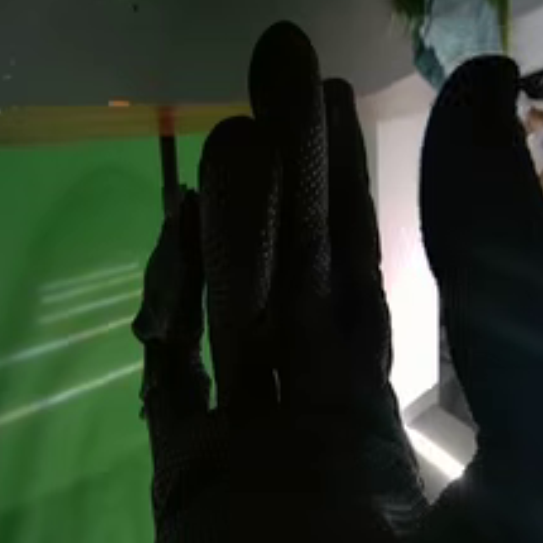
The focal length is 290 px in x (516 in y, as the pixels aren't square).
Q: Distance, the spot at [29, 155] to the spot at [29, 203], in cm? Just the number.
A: 9.2
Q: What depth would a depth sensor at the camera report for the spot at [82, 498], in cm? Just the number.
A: 111.2
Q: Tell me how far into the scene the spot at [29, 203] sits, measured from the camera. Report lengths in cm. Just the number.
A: 98.3
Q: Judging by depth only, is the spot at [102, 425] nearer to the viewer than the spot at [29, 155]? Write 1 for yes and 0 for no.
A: 0
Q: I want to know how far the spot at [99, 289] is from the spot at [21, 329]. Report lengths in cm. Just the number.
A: 24.6
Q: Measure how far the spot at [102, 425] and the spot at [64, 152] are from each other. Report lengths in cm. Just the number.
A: 60.3
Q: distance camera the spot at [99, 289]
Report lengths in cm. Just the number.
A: 111.4
